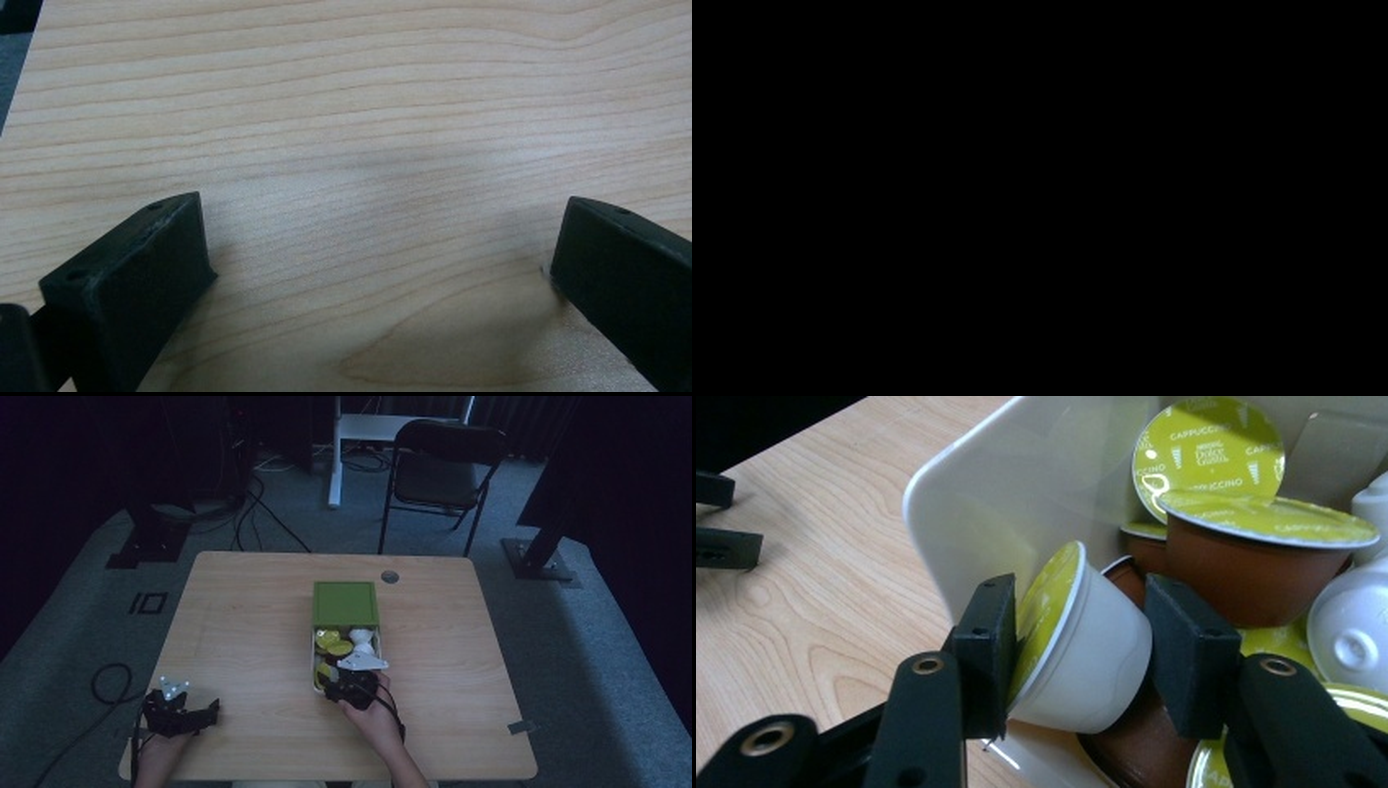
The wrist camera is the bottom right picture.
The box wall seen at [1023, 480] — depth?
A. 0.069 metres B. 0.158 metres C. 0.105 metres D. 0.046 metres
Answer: C.
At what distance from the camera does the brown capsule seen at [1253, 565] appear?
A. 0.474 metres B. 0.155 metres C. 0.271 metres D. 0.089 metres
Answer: D.
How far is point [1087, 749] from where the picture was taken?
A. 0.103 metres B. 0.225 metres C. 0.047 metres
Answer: A.
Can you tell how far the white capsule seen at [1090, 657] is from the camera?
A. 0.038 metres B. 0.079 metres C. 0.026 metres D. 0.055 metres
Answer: B.
